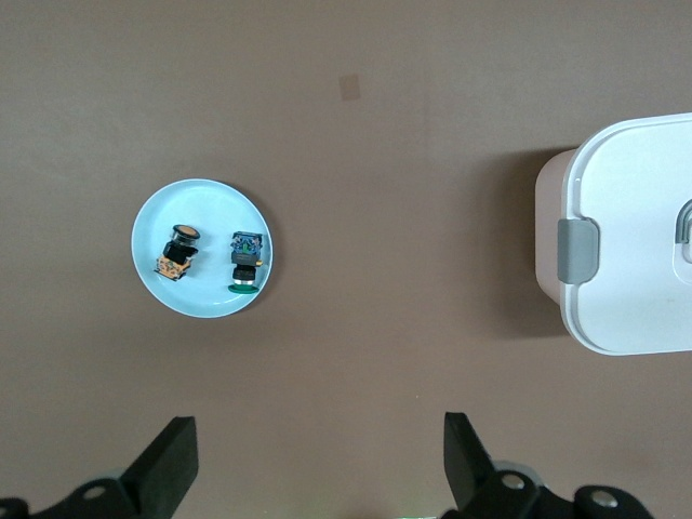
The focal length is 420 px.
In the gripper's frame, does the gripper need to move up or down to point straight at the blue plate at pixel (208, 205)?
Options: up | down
up
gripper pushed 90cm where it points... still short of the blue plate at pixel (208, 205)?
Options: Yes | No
No
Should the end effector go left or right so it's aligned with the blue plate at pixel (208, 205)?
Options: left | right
left
